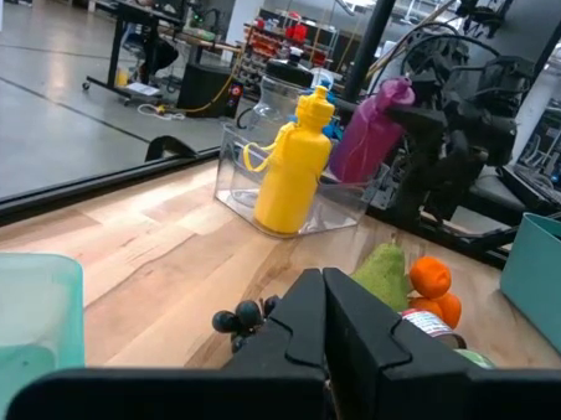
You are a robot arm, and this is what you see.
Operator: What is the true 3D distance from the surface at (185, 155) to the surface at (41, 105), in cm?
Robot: 316.8 centimetres
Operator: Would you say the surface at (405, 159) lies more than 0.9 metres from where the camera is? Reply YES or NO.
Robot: NO
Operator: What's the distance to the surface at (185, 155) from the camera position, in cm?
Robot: 66.4 centimetres
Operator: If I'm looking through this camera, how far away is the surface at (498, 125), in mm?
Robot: 547 millimetres
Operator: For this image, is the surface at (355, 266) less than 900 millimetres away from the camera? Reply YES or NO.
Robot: YES
